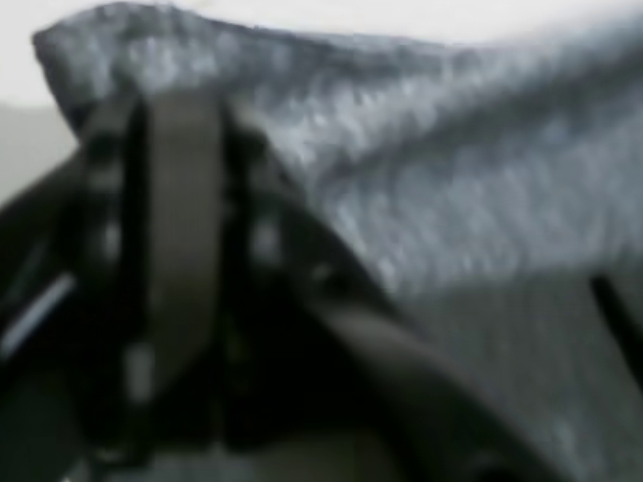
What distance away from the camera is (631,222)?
27.2 cm

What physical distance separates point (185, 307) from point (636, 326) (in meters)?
0.203

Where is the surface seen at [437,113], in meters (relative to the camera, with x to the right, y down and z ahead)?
(0.032, -0.037, 0.255)

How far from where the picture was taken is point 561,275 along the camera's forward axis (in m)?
0.265

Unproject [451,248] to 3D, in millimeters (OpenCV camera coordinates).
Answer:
(36, 2, 256)

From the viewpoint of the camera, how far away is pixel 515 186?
26.8cm

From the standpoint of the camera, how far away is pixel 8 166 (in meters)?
0.246

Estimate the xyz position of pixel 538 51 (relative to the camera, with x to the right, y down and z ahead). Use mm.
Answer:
(65, -59, 274)

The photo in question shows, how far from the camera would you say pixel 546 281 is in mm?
263

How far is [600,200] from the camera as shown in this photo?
0.271 meters

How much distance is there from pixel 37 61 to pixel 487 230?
0.146 metres

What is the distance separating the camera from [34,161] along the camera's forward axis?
247 mm

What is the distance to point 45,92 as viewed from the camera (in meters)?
0.252

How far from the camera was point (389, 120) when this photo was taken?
0.821 ft
